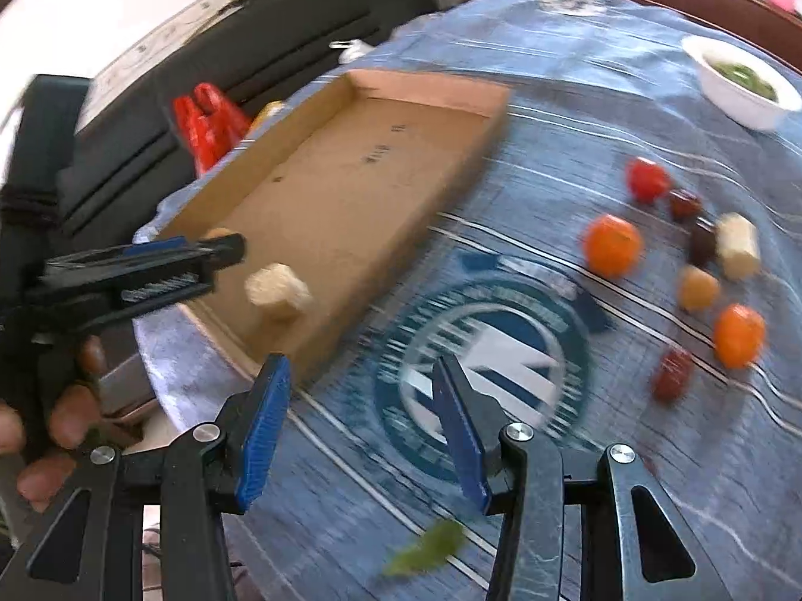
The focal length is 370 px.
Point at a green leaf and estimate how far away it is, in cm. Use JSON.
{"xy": [426, 555], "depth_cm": 12.5}
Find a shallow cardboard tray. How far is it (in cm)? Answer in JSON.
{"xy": [474, 145], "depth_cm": 24.0}
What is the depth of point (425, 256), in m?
0.238
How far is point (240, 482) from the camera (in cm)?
6.4
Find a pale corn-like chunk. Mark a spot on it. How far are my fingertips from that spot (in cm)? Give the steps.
Where the fingertips would meet: pixel (361, 368), depth ≈ 12.9 cm
Pale corn-like chunk: pixel (278, 296), depth ≈ 22.2 cm
Ahead = object depth − fingertip depth = 22.2 − 12.9 = 9.3 cm
Right of the fingertips ≈ -5.1 cm
Down from the fingertips ≈ -1.9 cm
Straight-line distance = √(ahead² + right² + down²) = √(9.3² + (-5.1)² + (-1.9)²) = 10.8 cm
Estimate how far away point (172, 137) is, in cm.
107.2
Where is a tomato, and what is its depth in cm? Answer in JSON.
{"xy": [647, 179], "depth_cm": 18.3}
